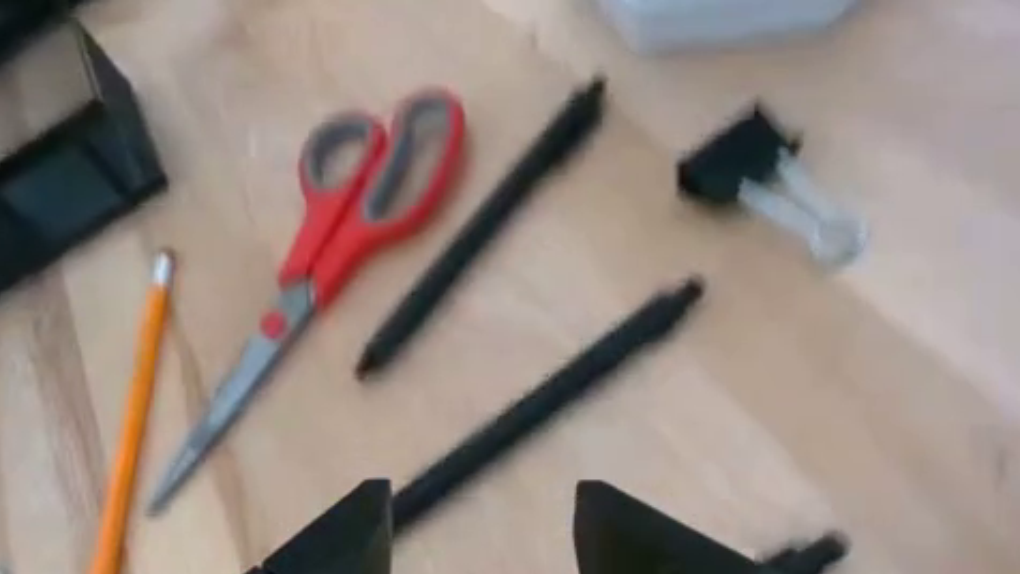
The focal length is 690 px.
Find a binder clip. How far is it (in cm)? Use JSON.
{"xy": [733, 172], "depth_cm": 21.5}
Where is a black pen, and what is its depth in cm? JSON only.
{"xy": [571, 127], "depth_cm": 25.4}
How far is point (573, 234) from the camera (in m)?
0.239
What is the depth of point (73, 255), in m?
0.339
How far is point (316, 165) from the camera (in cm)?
29.6
